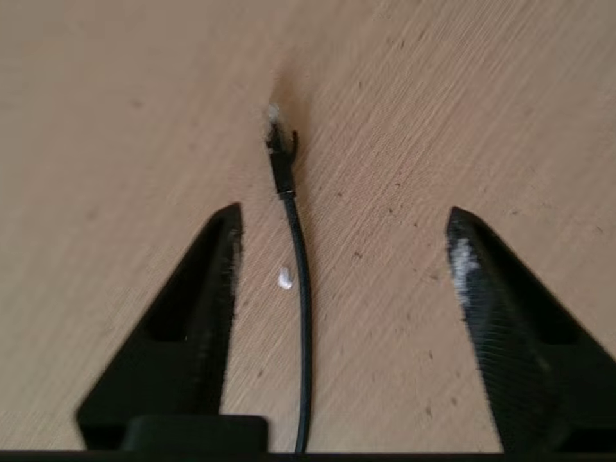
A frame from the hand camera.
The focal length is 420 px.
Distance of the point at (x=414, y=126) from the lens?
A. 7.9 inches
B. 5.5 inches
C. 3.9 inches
A
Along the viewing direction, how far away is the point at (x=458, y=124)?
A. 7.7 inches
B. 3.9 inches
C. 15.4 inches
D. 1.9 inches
A
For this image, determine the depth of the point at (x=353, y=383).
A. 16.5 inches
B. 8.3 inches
B
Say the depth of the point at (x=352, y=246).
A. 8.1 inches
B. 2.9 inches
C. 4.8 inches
A
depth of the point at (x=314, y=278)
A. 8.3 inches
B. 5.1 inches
A
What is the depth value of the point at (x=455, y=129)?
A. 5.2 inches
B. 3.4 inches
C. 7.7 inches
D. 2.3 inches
C
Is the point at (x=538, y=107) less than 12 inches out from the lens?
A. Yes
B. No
A
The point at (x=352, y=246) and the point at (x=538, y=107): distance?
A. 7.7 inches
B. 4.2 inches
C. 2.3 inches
B
